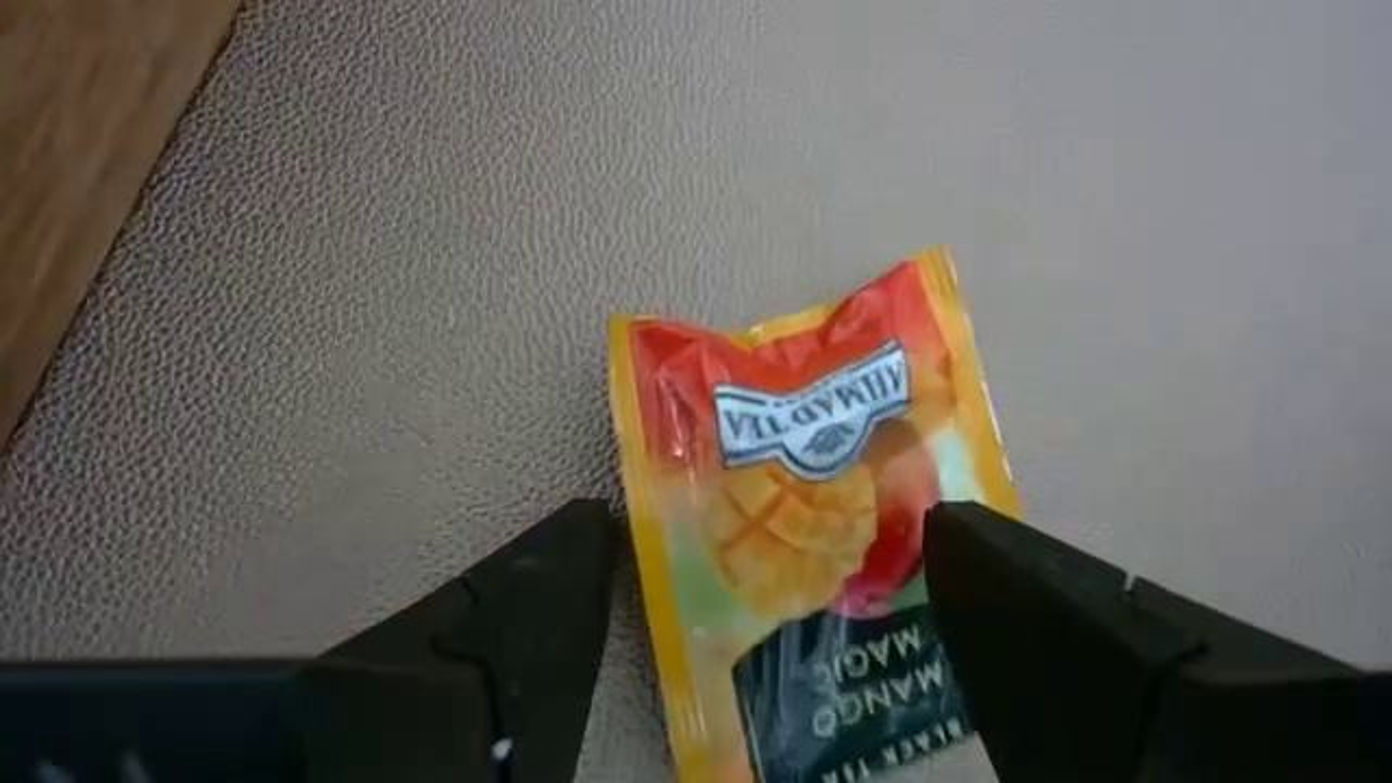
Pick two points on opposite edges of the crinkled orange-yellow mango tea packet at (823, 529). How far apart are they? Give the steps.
Actual span ≈ 5.7 cm
Edges: (641, 564), (1017, 493)
Span in pixels = √((1017 - 641)² + (564 - 493)²) = 383 px
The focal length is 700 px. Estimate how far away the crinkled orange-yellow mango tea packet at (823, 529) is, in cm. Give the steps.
Depth = focal length × actual span / span in pixels = 700 × 5.7 / 383 = 10.4 cm
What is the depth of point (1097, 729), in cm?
6.6
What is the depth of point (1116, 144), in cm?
12.5
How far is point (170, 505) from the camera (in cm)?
9.6
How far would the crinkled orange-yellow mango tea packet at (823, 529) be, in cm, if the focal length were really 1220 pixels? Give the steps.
Depth = focal length × actual span / span in pixels = 1220 × 5.7 / 383 = 18.2 cm
